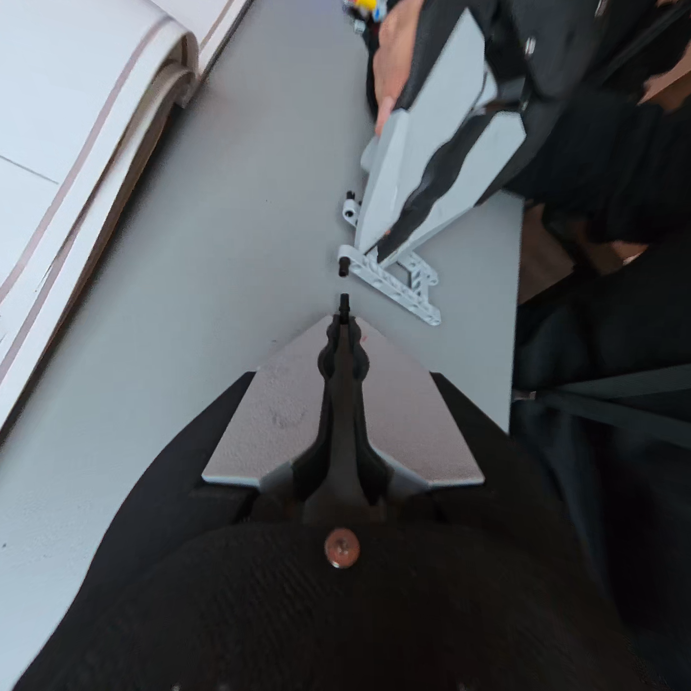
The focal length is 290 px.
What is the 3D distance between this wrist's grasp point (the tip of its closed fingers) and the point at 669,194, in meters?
0.351

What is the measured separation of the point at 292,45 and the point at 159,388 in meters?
0.239

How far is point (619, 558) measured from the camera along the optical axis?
20.7cm

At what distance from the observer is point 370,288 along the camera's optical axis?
7.14 inches

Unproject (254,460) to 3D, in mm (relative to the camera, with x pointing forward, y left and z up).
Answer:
(68, 22, -27)

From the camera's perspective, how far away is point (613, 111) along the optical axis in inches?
10.63

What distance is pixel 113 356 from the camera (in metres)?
0.109

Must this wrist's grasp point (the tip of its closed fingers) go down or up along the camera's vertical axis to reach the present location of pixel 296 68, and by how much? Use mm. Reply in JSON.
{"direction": "up", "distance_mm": 171}

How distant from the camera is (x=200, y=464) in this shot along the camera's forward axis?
67 mm

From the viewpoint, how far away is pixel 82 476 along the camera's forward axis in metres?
0.097

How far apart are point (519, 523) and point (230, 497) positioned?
5.9 centimetres

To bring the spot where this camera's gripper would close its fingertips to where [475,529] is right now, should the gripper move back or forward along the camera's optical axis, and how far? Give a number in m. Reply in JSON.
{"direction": "back", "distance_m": 0.096}

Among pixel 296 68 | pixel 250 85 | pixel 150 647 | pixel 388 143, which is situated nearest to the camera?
pixel 150 647

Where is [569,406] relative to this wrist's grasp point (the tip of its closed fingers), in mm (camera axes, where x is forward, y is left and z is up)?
(90, -188, -66)

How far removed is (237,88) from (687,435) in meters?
0.356

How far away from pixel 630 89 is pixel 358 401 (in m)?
1.294

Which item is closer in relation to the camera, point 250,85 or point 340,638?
point 340,638

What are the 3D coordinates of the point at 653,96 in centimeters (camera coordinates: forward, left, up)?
(360.1, -381.9, 308.6)

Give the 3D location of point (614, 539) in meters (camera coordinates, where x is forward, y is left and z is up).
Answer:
(0.211, -0.196, -0.142)

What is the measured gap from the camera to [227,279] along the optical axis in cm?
13.8

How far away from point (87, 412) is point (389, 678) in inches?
4.61

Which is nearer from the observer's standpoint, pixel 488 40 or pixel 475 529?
pixel 475 529

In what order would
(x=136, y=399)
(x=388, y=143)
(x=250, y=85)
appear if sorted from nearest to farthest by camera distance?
(x=136, y=399) → (x=388, y=143) → (x=250, y=85)

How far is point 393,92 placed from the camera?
145 millimetres

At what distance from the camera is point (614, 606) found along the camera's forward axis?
205mm

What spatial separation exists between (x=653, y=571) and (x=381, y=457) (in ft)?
0.842

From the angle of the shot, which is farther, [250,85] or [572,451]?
[572,451]
